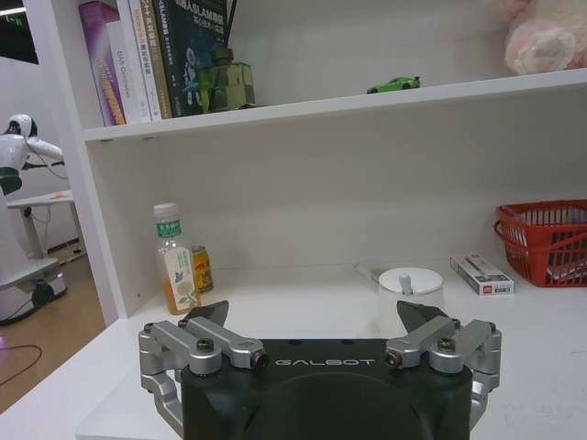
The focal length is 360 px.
how wide would u say the juice bottle @ (174, 256) is
No need to be exact.
I'd put it at 6 cm.

Distance from the small box @ (481, 275) to the juice bottle @ (174, 256)? No need to be exact.
roughly 55 cm

The juice bottle @ (174, 256) — how long is it? No need to be exact.
That's around 20 cm.

depth from camera for the juice bottle @ (174, 256)
No need to be exact.
Looks like 64 cm.

